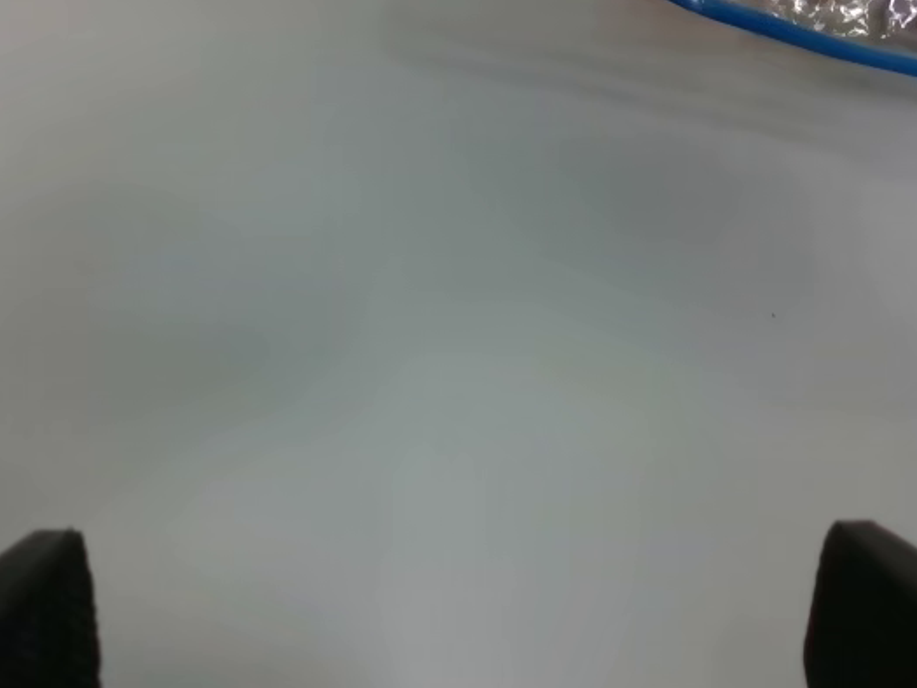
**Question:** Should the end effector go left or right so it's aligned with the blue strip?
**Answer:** right

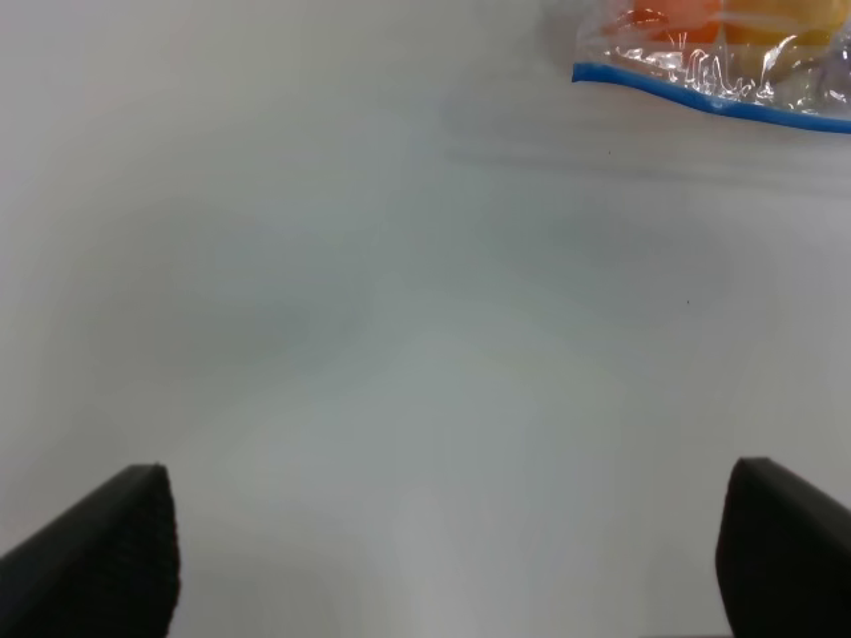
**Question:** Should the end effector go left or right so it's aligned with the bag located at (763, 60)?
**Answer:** right

